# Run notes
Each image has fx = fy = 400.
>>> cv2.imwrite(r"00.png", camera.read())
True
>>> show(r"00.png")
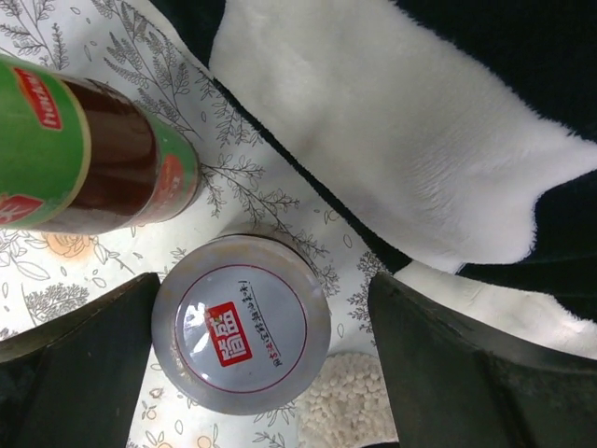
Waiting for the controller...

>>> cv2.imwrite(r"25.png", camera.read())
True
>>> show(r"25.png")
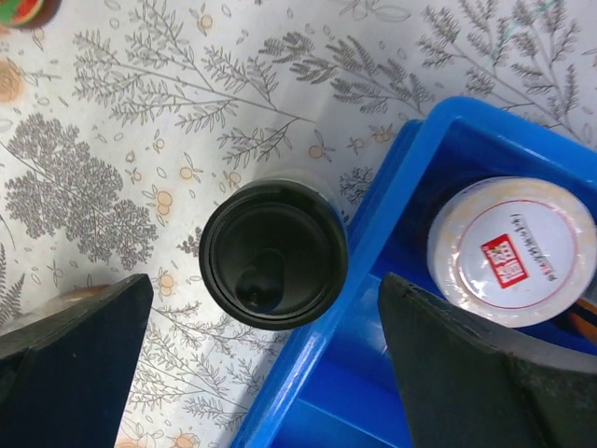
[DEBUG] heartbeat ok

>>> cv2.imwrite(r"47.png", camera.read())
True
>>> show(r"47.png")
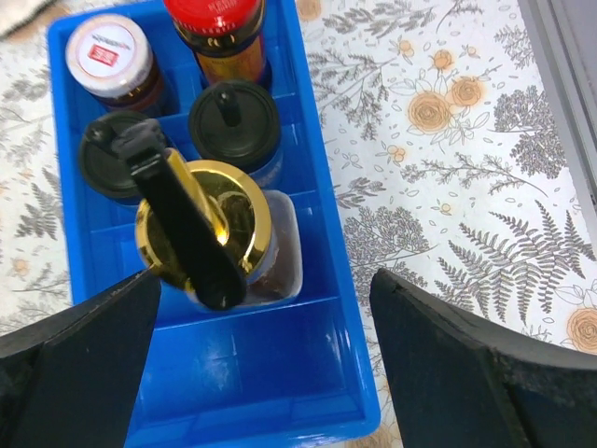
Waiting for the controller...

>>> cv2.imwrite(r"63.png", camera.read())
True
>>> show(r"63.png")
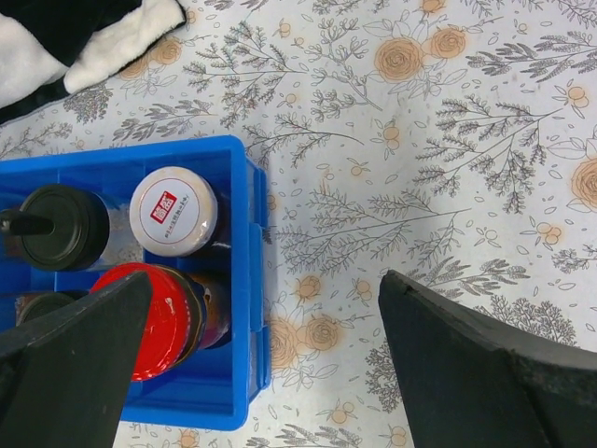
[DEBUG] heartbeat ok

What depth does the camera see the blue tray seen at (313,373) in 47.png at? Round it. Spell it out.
Fourteen inches.
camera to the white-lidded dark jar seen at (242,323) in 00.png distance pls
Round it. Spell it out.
Five inches.
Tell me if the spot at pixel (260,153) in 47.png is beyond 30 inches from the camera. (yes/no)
No.
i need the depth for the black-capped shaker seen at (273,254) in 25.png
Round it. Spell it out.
Six inches.
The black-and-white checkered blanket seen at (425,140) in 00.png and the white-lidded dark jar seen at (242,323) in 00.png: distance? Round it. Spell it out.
Three inches.
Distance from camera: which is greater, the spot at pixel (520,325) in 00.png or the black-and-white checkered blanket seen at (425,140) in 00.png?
The spot at pixel (520,325) in 00.png.
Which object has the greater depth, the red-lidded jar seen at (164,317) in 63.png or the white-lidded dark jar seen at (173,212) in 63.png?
The white-lidded dark jar.
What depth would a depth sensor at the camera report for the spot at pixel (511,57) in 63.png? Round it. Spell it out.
Thirteen inches.
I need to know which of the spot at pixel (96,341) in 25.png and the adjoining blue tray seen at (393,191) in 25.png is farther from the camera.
The adjoining blue tray seen at (393,191) in 25.png.
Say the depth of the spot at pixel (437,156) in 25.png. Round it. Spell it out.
Eight inches.
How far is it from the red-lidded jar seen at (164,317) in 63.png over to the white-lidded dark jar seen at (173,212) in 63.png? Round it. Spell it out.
Three inches.
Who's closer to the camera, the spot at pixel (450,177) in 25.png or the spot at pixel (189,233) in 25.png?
The spot at pixel (450,177) in 25.png.
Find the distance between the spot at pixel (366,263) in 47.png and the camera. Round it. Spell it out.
Fifteen inches.
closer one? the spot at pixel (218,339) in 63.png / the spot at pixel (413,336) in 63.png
The spot at pixel (413,336) in 63.png.
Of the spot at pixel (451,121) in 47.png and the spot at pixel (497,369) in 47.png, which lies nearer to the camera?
The spot at pixel (497,369) in 47.png.
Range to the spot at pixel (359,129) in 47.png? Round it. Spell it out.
Fifteen inches.
